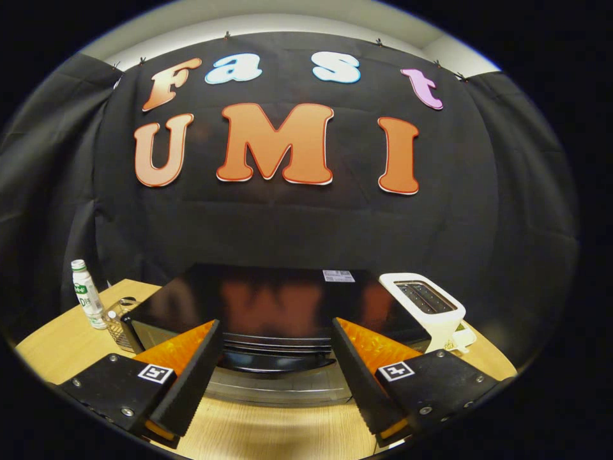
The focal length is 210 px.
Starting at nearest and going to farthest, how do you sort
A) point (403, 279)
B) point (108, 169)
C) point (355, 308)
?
point (355, 308)
point (403, 279)
point (108, 169)

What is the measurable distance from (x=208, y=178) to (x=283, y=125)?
0.301 m

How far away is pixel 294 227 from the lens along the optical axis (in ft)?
2.011

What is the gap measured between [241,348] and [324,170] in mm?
561

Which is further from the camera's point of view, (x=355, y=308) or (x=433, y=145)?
(x=433, y=145)

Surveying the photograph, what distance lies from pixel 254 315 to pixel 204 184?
541 mm

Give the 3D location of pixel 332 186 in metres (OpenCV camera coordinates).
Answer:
(0.078, -0.147, 0.602)

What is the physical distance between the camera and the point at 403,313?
20.4cm

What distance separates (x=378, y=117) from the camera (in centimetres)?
58.1

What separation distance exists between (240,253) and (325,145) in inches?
18.13

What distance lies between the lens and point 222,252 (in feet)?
2.013

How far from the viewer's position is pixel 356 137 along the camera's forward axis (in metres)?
0.585

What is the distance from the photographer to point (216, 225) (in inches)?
23.72

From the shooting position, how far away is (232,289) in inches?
9.65

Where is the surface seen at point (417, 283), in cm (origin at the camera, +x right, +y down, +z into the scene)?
(23.5, 12.3, 37.8)

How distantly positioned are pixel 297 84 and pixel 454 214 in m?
0.760

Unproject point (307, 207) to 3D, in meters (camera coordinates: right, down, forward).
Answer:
(0.004, -0.074, 0.607)

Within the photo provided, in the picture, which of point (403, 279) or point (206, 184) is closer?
point (403, 279)

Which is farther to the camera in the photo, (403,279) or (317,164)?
(317,164)

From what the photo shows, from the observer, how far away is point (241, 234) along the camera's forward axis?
60.9cm

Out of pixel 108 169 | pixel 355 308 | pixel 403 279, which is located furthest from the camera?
pixel 108 169

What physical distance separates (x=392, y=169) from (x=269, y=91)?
1.626 ft

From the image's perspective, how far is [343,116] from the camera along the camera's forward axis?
1.882 feet
